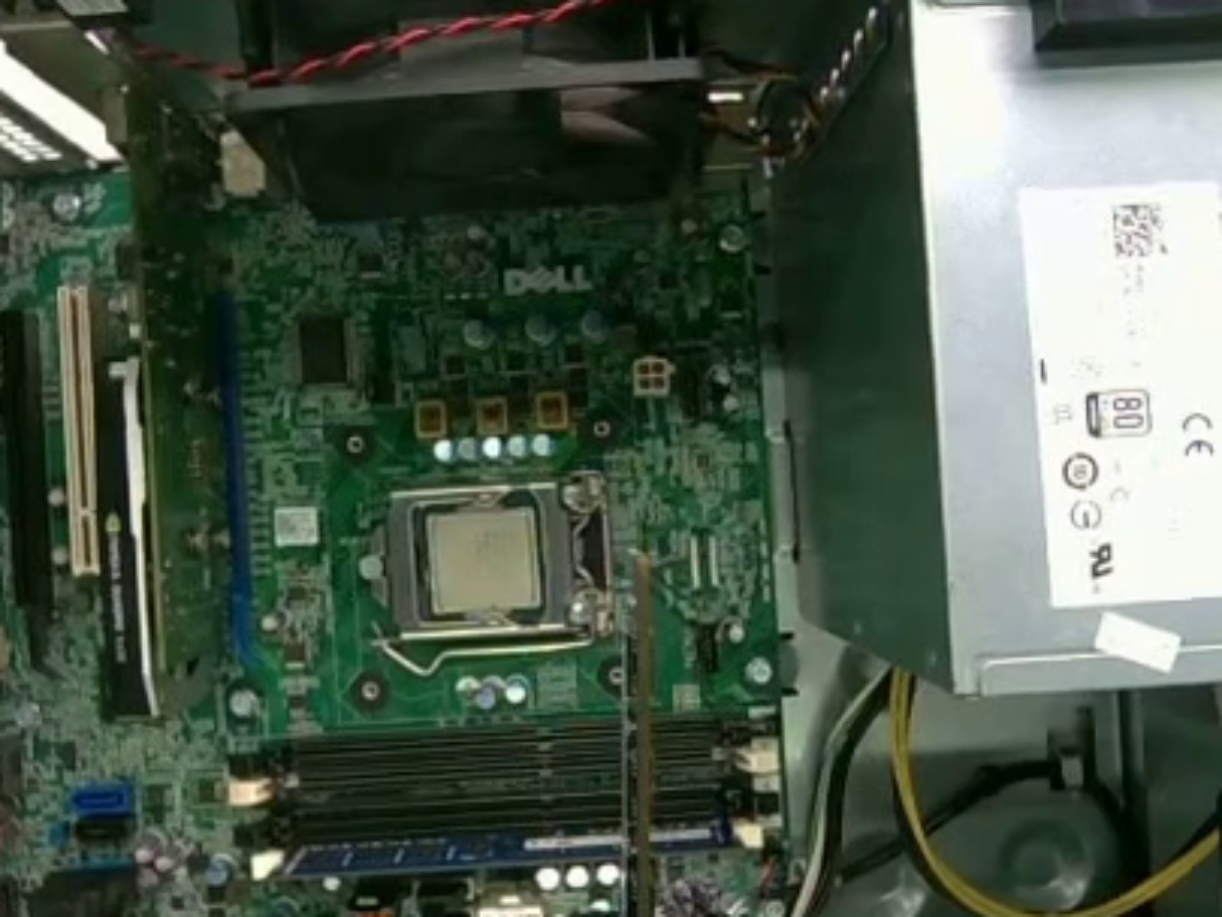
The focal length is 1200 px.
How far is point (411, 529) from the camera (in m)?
0.359
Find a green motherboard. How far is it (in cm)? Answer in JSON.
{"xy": [327, 487], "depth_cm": 36.4}
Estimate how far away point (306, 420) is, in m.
0.364
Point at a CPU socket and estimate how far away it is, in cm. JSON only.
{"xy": [493, 562], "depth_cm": 35.8}
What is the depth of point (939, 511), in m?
0.225
